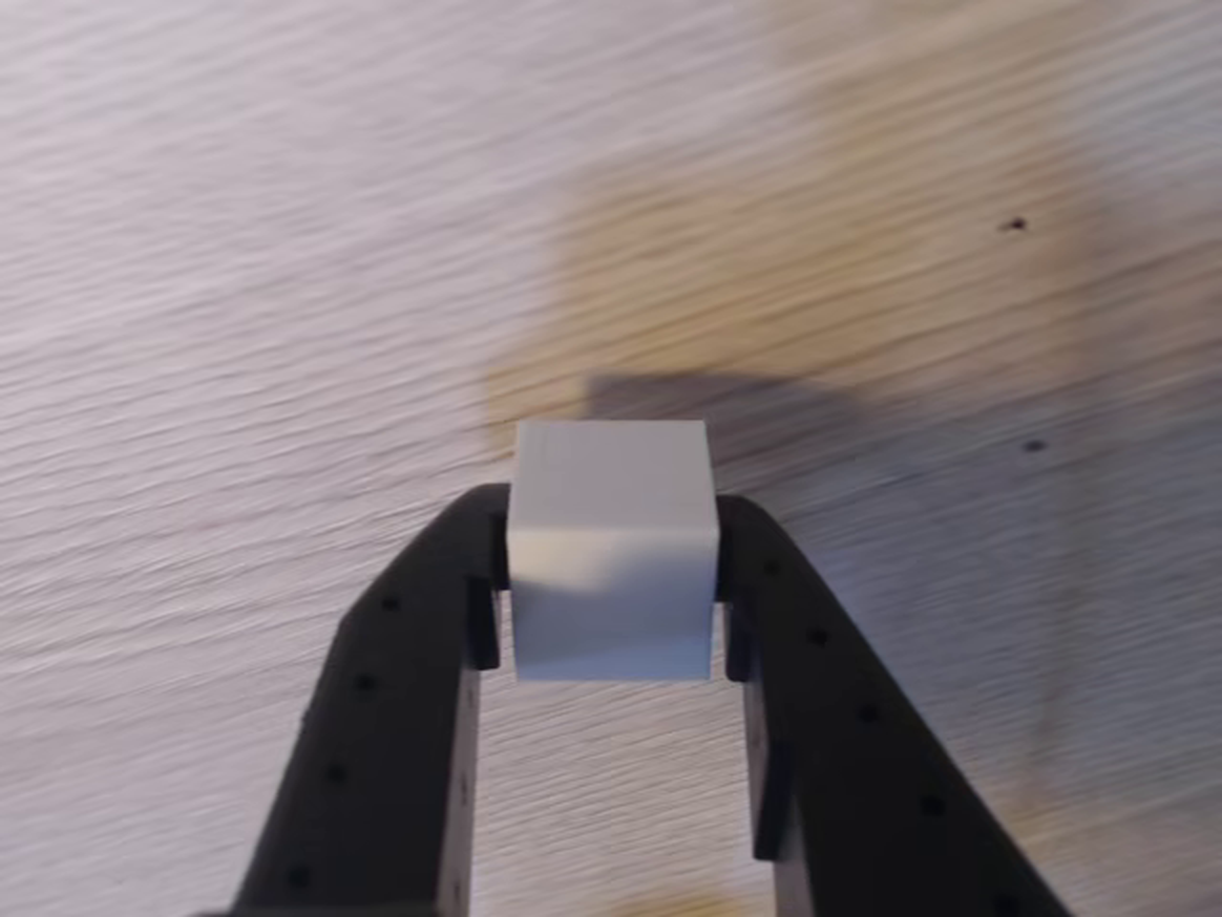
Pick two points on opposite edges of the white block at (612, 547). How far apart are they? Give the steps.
True span ≈ 3.5 cm
Opposite edges: (612, 423), (612, 679)
Span in pixels = 679 − 423 = 256 px
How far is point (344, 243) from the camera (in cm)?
12.8
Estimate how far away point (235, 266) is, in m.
0.129
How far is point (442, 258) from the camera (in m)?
0.129
